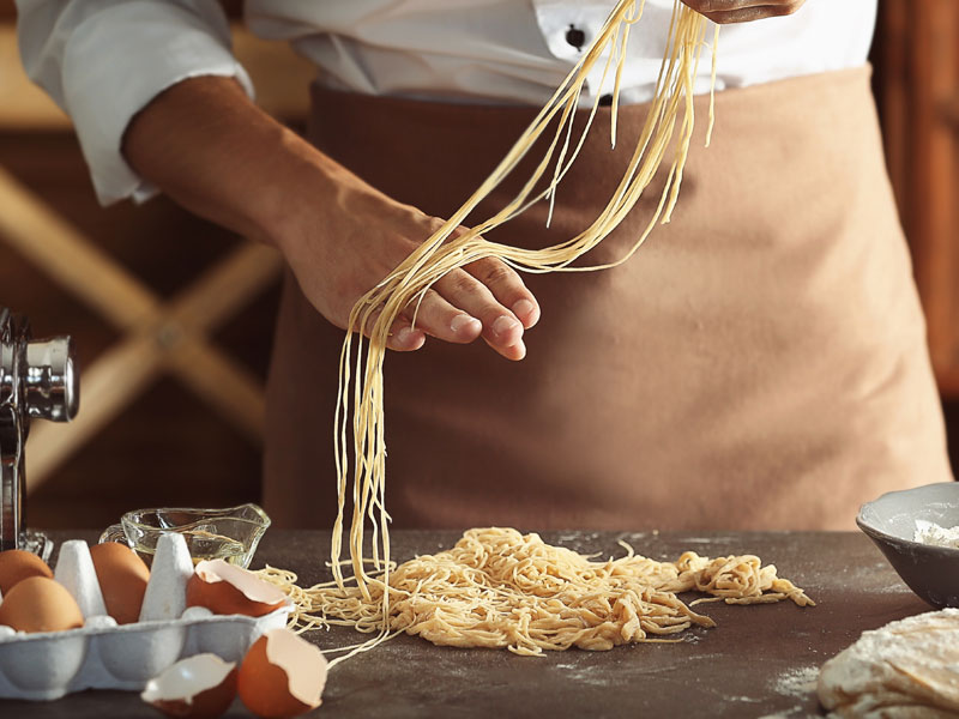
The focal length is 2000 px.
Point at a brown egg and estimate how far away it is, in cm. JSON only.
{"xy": [231, 590], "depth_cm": 107.8}
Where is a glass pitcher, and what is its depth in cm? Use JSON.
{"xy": [195, 530], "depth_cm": 121.8}
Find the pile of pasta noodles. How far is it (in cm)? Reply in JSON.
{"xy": [535, 594], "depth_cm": 122.5}
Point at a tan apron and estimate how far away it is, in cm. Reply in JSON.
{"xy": [644, 340], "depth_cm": 146.0}
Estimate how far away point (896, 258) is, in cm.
156.7
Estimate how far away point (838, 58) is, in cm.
151.9
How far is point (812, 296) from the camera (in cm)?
148.7
